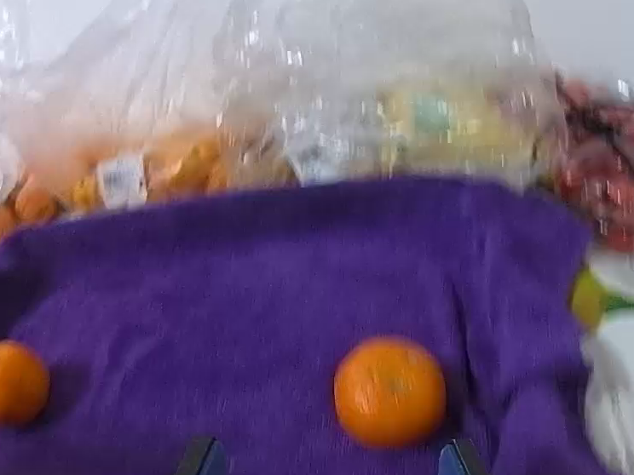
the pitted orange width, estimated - 0.043 meters
